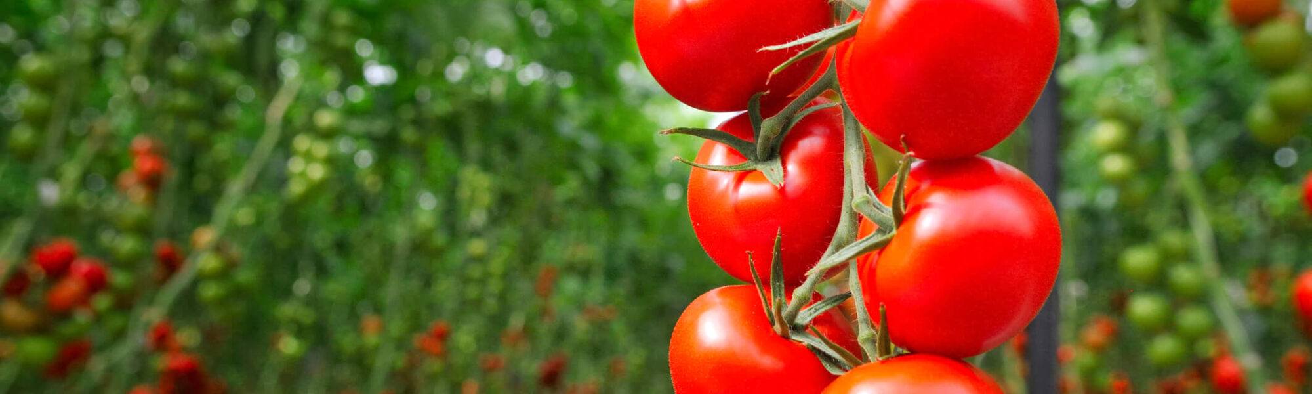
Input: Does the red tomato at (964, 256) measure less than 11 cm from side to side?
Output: Yes.
